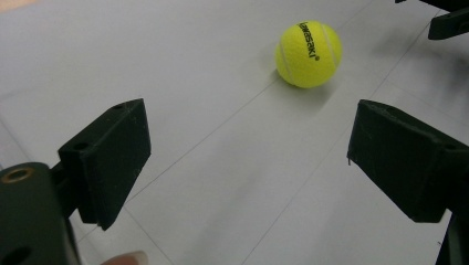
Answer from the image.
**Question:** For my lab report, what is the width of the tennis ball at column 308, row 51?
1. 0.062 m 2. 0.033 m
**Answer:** 1.

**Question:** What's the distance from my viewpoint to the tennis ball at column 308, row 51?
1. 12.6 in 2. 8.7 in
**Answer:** 2.

